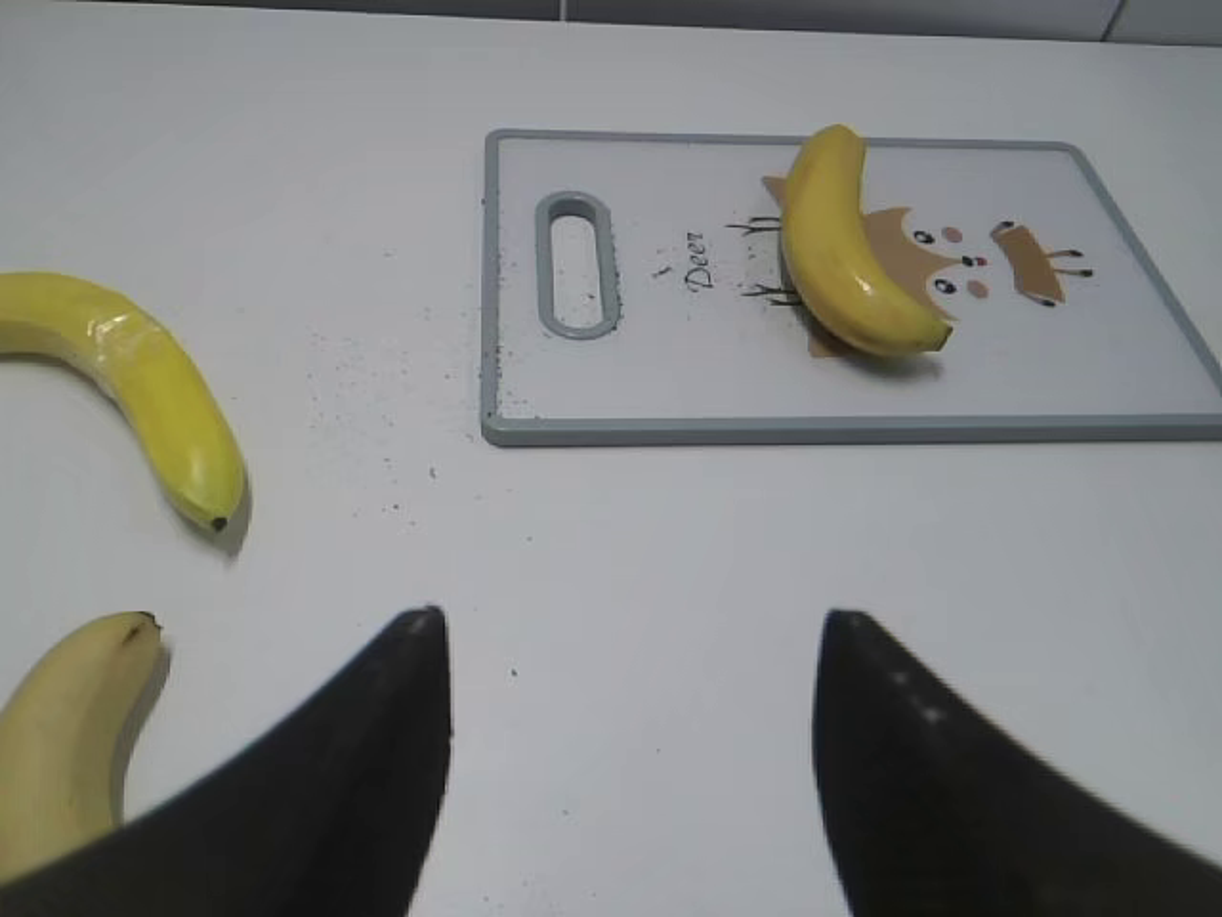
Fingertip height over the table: 21.4 centimetres
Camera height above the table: 32.8 centimetres
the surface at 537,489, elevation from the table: 0.0 centimetres
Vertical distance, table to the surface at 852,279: 4.2 centimetres
